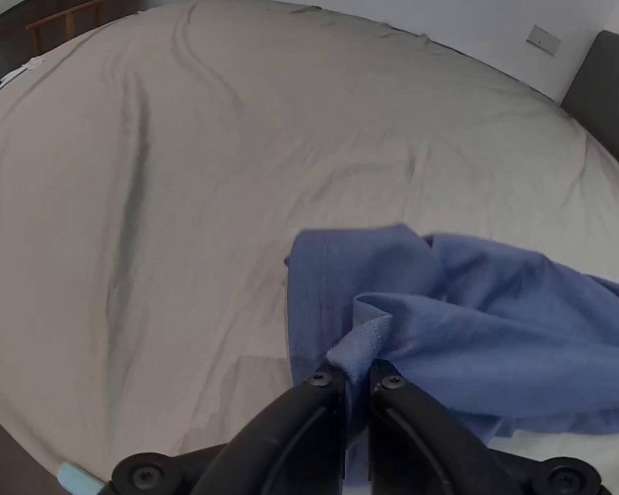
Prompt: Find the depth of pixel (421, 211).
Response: Approx. 23.1 centimeters.

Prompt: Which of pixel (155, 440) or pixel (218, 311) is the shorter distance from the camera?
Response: Pixel (155, 440).

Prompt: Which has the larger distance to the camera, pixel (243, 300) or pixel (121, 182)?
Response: Pixel (121, 182).

